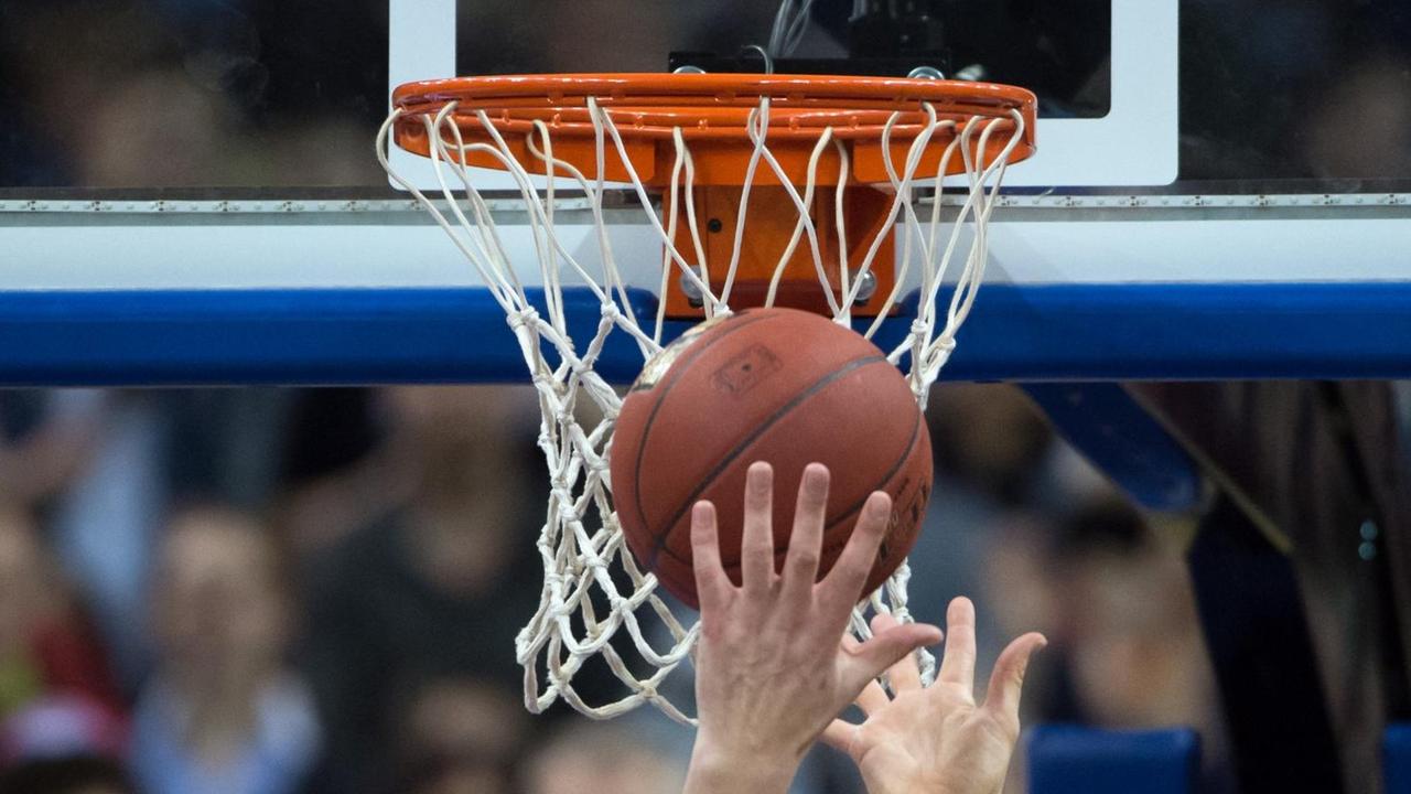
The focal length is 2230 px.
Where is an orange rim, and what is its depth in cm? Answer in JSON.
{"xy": [720, 119], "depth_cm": 174.3}
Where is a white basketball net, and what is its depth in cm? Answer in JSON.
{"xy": [569, 363], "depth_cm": 172.4}
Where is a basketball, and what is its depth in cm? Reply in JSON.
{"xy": [775, 424], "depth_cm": 144.7}
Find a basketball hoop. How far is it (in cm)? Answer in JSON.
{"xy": [704, 192], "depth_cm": 179.7}
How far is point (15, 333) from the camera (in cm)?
190.2
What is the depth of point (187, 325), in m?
1.91
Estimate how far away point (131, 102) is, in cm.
200.1
